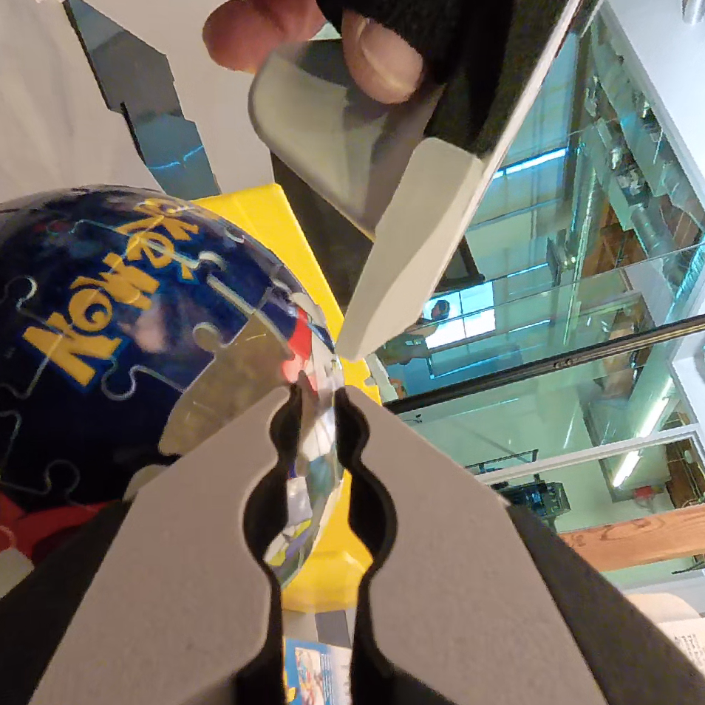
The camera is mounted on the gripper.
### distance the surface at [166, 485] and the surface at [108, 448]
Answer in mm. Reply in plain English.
About 21 mm.

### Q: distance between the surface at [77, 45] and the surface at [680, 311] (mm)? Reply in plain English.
Straight line: 4015 mm.

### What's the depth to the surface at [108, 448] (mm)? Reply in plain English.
Its depth is about 108 mm.

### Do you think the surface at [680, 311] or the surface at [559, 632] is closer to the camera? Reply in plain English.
The surface at [559, 632] is nearer the lens.

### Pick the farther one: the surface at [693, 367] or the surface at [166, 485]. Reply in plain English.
It's the surface at [693, 367].

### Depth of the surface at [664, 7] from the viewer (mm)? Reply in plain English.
Roughly 4056 mm.

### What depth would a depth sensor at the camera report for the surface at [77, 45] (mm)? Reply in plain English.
Roughly 420 mm.

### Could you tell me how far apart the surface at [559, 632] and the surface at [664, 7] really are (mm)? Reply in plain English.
It's about 4798 mm.

